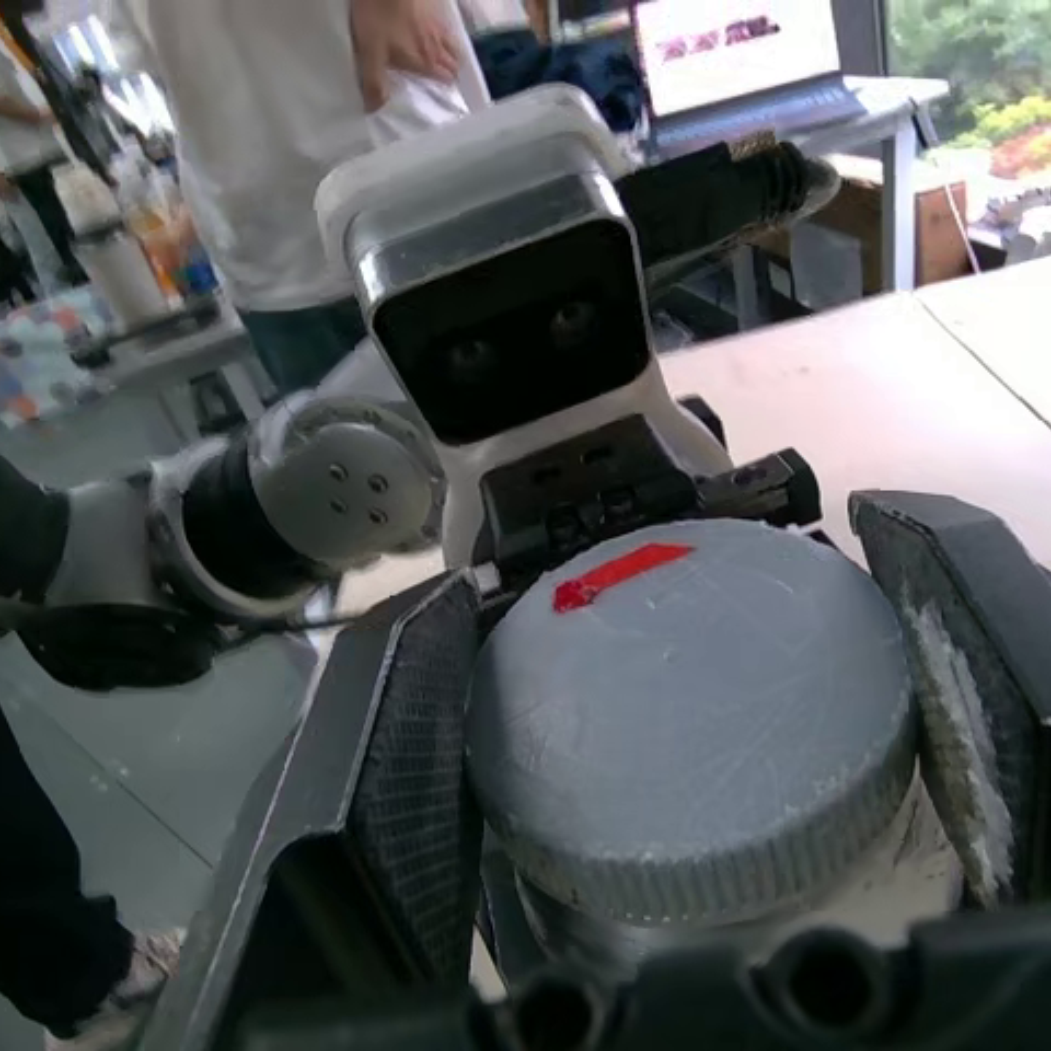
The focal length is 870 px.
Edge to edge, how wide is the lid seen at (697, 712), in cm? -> Something like 4.3 cm.
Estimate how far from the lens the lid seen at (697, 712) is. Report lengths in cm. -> That's 8.6 cm.
